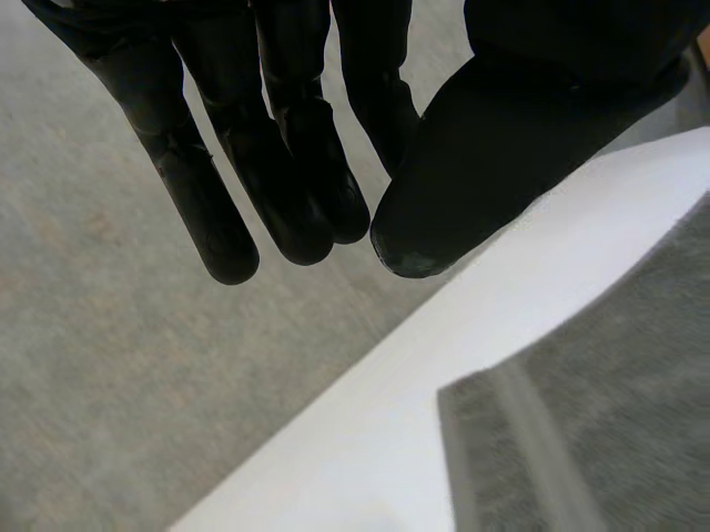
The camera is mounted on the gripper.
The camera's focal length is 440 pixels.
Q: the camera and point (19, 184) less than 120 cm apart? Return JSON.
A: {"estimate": true}
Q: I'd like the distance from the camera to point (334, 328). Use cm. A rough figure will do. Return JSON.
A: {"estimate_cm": 74}
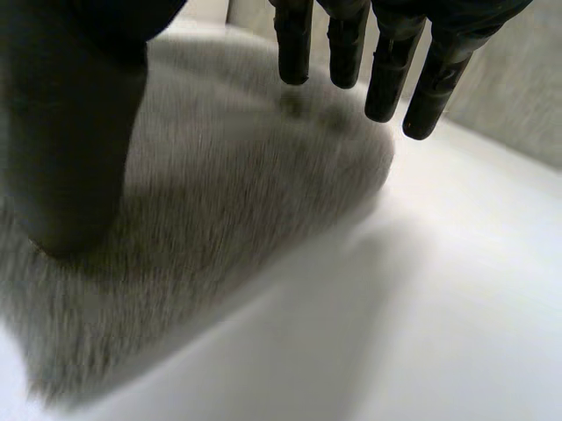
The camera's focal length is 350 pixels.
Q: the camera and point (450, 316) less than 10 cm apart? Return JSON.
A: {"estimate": false}
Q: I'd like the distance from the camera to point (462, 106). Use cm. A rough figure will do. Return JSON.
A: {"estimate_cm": 55}
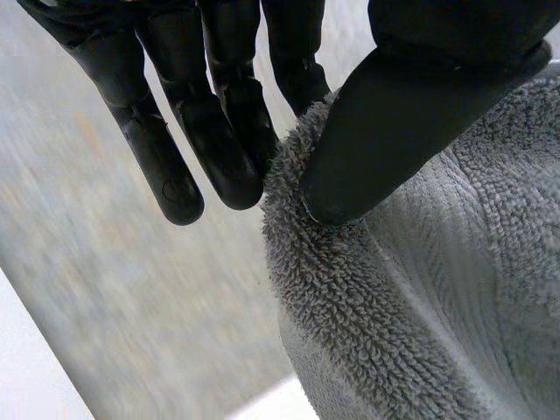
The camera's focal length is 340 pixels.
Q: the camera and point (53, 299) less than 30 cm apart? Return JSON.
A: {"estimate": false}
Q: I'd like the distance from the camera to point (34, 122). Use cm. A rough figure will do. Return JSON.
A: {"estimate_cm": 56}
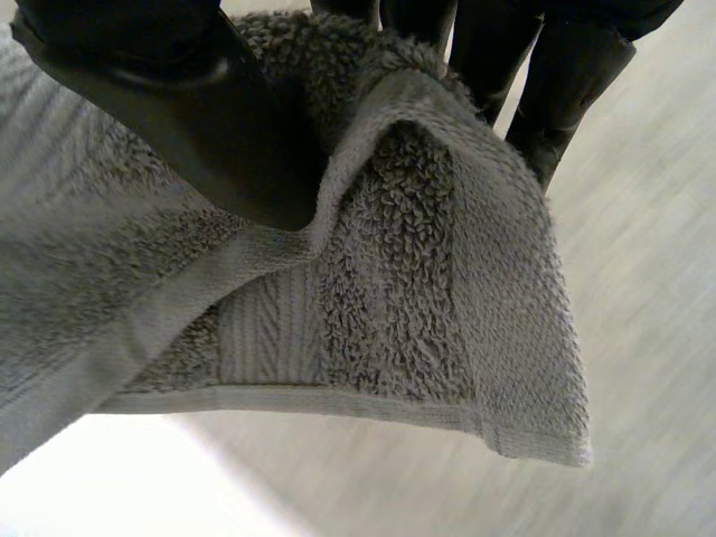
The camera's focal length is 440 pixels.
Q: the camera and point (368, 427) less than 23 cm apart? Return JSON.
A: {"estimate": false}
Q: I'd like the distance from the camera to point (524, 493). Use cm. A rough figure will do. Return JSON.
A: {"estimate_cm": 52}
